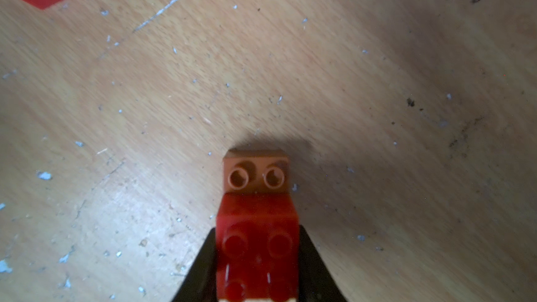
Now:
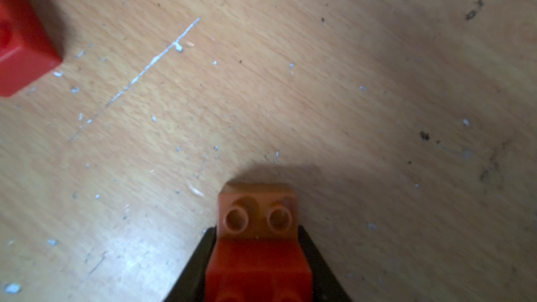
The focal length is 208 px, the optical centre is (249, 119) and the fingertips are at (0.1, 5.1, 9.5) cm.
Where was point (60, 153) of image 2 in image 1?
[89, 69]
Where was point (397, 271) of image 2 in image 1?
[364, 208]
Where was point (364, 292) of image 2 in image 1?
[334, 220]
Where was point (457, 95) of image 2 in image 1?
[446, 71]
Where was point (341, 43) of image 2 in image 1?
[353, 6]
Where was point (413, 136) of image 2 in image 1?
[401, 101]
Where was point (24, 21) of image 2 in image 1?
out of view
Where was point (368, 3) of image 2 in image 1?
out of view
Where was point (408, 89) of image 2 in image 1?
[405, 59]
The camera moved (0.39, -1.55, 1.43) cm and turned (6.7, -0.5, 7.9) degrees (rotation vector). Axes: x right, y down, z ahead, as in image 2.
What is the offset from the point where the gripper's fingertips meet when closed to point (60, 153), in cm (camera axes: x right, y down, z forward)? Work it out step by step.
In image 1: (89, 69)
Lens distortion: small, but non-square pixels can throw off triangulation
Estimated depth ≈ 10.1 cm
Right of the camera = (x - centre x) · depth / focal length = (60 - 249) · 10.1 / 208 = -9.2 cm
Down from the camera = (y - centre y) · depth / focal length = (153 - 119) · 10.1 / 208 = 1.7 cm
From the fingertips = (right, down, depth) - fingertips = (-9.2, 1.7, 10.1) - (0.1, 5.1, 9.5) = (-9.3, -3.4, 0.6) cm
Between the fingers? no
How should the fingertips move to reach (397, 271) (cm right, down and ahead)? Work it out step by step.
In image 1: (364, 208)
Lens distortion: small
Without the rotation = (364, 208) rotated by (-6.7, 0.5, -7.9) degrees = (386, 221)
Shift in y = 221 - 271 = -50 px
Pixels from centre = 221 - 119 = 102 px
Depth = (focal length · move down - pixels from centre · move ahead) / shift = (208 · (-1.55) - 102 · 1.43) / (-50) = (-322.4 - 145.86) / (-50) = -468.26 / (-50) = 9.4 cm
Right of the camera ≈ 6.6 cm
Down from the camera ≈ 6.4 cm
From the fingertips = (right, down, depth) - fingertips = (6.6, 6.4, 9.4) - (0.1, 5.1, 9.5) = (6.5, 1.3, -0.1) cm
Between the fingers? no
